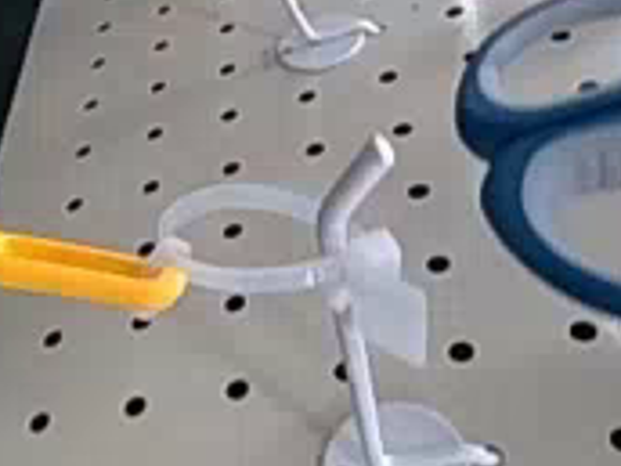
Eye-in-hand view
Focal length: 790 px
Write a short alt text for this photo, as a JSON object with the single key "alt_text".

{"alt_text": "A pegboard with white hooks, one holding a translucent loop attached to a yellow item, beside blue looped handles."}

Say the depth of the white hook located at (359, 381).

~15.6 cm.

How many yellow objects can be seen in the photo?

Just one.

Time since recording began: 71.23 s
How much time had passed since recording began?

71.23 seconds had passed since recording began.

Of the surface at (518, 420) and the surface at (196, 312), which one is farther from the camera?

The surface at (196, 312).

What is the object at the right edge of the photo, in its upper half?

It is the blue looped handles of what looks like a pair of scissors.

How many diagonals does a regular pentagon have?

A regular pentagon has five diagonals.

